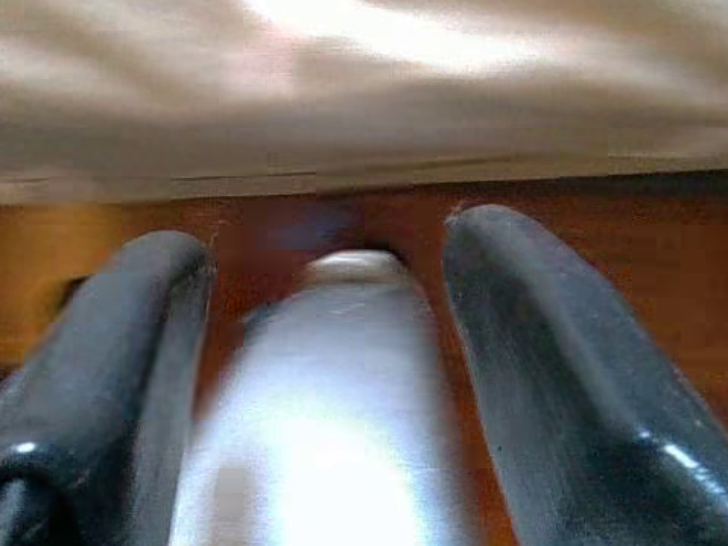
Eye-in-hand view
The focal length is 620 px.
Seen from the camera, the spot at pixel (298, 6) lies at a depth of 0.229 meters.
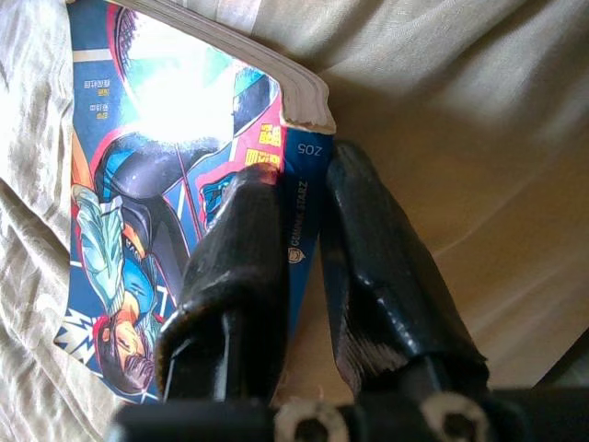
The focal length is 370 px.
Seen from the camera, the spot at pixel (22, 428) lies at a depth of 0.293 meters.
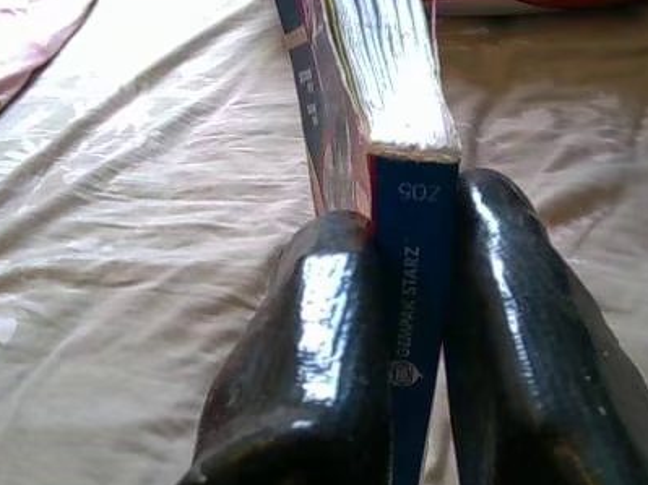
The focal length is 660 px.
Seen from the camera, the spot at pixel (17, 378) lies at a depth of 0.473 meters.
